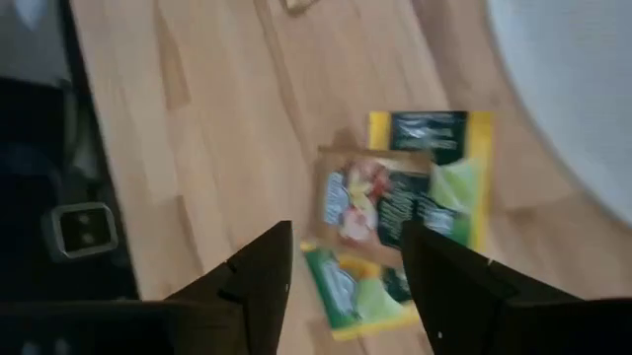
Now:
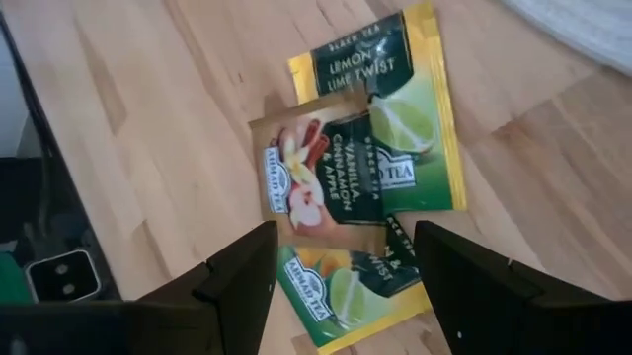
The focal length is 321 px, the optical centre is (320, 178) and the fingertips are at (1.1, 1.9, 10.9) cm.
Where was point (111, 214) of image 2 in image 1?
[140, 180]
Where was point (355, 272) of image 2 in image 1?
[381, 281]
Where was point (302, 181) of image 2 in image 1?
[359, 207]
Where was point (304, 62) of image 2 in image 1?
[381, 118]
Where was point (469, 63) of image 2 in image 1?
[506, 163]
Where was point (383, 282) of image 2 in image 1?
[400, 292]
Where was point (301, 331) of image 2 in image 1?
[321, 318]
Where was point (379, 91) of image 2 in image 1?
[436, 159]
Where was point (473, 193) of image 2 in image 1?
[486, 247]
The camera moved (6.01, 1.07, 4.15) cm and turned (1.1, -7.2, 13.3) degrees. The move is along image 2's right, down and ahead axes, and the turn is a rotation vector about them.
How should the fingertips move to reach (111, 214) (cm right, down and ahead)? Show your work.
Same point in image 1: (140, 180)
Lens distortion: small
With the camera's turn undone = (140, 180) rotated by (-1.1, 7.2, -13.3) degrees = (195, 220)
Parallax in x = 195 - 111 = 84 px
Pixels from centre = 195 - 320 = -125 px
Depth = (focal length * move right - pixels from centre * move ahead) / parallax = (321 * 6.01 - (-125) * 4.15) / 84 = (1929.21 - (-518.75)) / 84 = 2447.96 / 84 = 29.1 cm
Right of the camera ~ -19.2 cm
Down from the camera ~ 3.3 cm
From the fingertips = (right, down, depth) - fingertips = (-19.2, 3.3, 29.1) - (1.1, 1.9, 10.9) = (-20.3, 1.4, 18.2) cm
Would the fingertips close on that exact spot? no
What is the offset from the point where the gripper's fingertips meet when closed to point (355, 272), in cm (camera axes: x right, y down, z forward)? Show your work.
Same point in image 1: (381, 281)
Lens distortion: small
With the camera's turn undone = (381, 281) rotated by (-1.1, 7.2, -13.3) degrees = (448, 269)
Parallax in x = 448 - 355 = 93 px
Pixels from centre = 448 - 320 = 128 px
Depth = (focal length * move right - pixels from centre * move ahead) / parallax = (321 * 6.01 - 128 * 4.15) / 93 = (1929.21 - 531.2) / 93 = 1398.01 / 93 = 15.0 cm
Right of the camera = (x - centre x) * depth / focal length = (355 - 320) * 15.0 / 321 = 1.6 cm
Down from the camera = (y - centre y) * depth / focal length = (272 - 178) * 15.0 / 321 = 4.4 cm
From the fingertips = (right, down, depth) - fingertips = (1.6, 4.4, 15.0) - (1.1, 1.9, 10.9) = (0.5, 2.5, 4.1) cm
Would the fingertips close on that exact spot? no
